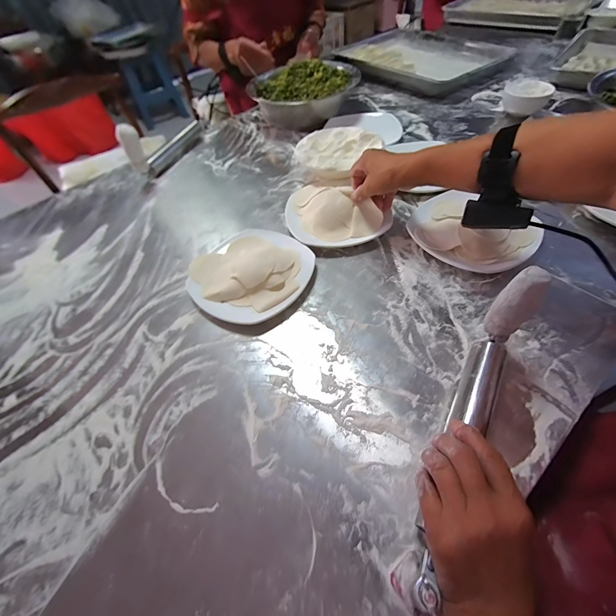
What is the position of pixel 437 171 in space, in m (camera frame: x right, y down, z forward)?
(0.167, -0.176, 0.385)

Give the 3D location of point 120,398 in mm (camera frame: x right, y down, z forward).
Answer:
(-236, 114, 374)

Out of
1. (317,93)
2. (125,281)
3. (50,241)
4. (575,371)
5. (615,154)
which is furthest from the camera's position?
(317,93)

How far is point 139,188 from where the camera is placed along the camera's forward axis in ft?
2.203

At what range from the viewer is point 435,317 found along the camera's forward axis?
15.87 inches

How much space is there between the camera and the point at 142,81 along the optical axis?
7.026ft

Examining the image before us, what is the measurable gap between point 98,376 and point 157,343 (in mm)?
82

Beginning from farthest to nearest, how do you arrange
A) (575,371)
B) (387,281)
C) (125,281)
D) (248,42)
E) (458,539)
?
(248,42) → (125,281) → (387,281) → (575,371) → (458,539)

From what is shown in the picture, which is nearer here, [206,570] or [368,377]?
[206,570]

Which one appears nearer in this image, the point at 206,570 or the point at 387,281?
the point at 206,570

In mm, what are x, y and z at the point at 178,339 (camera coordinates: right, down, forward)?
(-185, 44, 424)

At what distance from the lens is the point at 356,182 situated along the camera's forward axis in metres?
0.498

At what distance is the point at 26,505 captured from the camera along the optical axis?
1.010 feet

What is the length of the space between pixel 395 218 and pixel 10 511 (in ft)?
2.075

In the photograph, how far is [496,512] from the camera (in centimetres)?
22.4

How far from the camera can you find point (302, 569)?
26.7cm

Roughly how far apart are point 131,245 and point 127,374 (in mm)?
281

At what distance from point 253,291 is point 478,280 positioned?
32.8 centimetres

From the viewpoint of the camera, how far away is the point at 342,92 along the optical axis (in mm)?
733

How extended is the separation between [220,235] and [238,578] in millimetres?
478

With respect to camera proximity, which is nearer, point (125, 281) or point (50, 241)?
point (125, 281)

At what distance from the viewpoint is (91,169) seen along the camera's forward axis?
982mm

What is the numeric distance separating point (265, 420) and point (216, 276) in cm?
23.2
